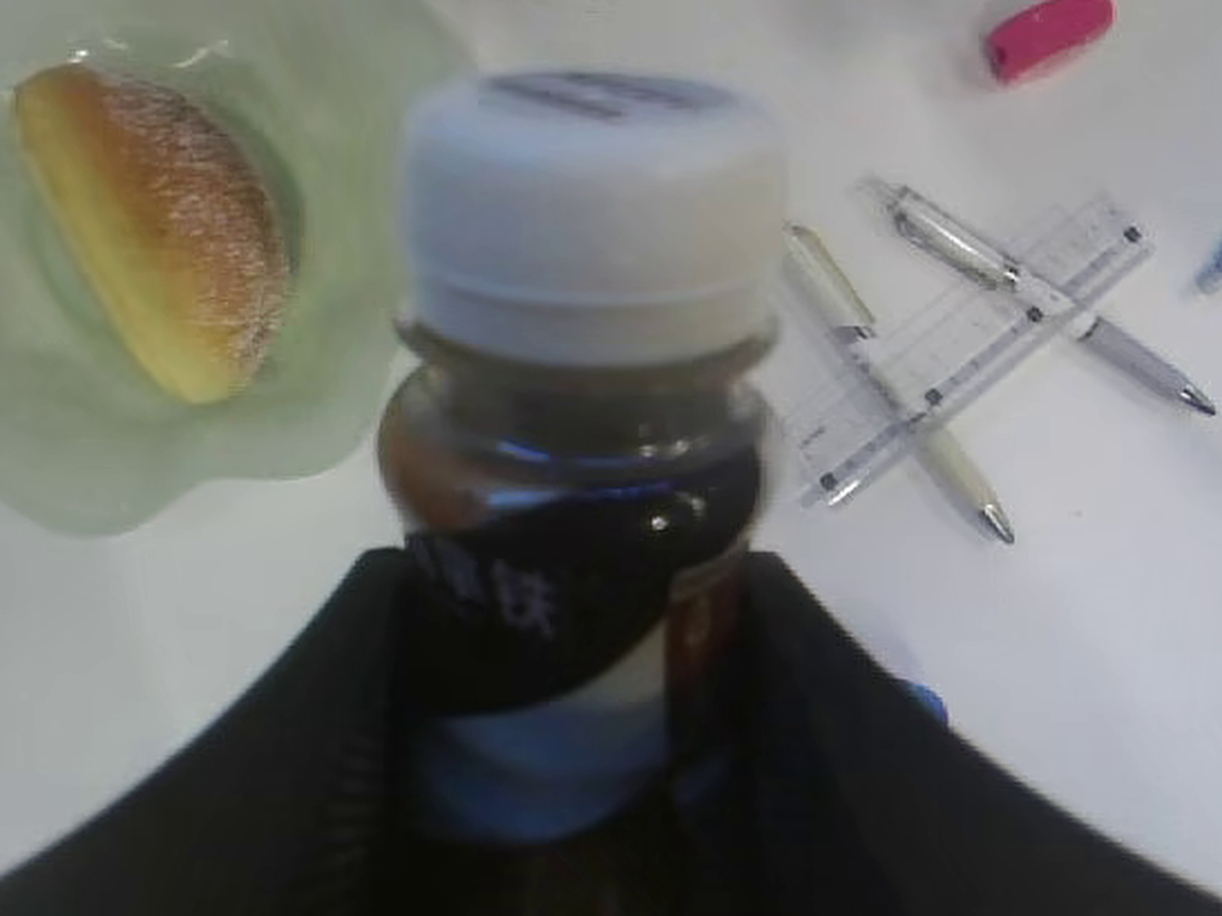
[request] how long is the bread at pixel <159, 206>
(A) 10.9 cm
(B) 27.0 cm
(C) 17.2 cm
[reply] (A)
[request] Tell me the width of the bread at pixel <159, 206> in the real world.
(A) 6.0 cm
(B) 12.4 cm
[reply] (A)
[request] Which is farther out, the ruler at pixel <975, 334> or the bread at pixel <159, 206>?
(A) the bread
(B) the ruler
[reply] (B)
